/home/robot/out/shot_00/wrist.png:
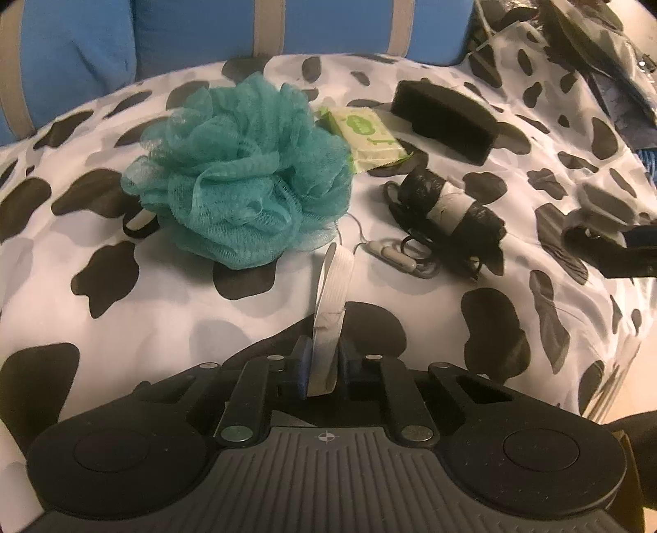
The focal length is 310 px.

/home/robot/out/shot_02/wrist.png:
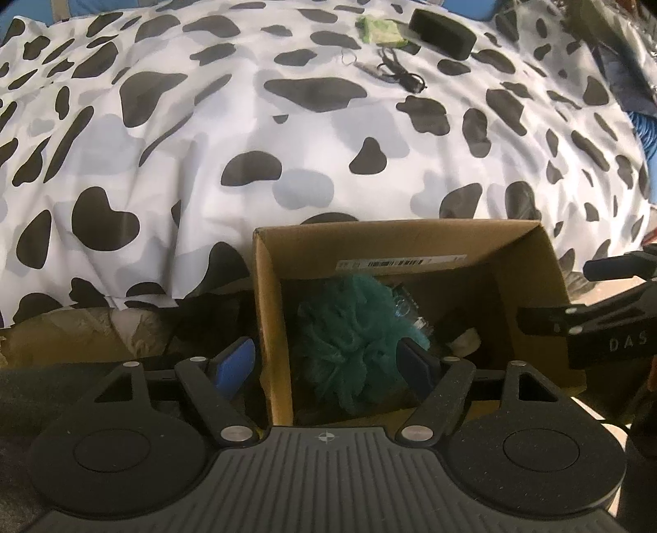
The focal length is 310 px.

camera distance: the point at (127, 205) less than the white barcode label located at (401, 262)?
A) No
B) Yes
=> B) Yes
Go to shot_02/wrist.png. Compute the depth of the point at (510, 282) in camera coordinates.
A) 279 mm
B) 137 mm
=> A) 279 mm
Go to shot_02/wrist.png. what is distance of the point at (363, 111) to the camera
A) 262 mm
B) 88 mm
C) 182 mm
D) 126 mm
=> A) 262 mm
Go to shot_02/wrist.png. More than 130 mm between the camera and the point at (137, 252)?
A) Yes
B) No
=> A) Yes
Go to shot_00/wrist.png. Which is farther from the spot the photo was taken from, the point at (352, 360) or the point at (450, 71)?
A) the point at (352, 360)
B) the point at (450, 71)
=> B) the point at (450, 71)
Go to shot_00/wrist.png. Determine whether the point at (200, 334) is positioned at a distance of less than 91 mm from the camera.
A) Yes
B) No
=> B) No
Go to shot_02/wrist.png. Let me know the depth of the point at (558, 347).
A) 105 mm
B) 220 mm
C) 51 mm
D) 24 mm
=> B) 220 mm
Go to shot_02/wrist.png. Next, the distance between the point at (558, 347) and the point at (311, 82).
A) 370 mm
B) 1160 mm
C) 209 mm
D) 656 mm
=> A) 370 mm
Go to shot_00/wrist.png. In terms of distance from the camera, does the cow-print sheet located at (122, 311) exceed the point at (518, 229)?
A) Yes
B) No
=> B) No
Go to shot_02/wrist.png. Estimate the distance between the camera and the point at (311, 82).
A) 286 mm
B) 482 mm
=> A) 286 mm
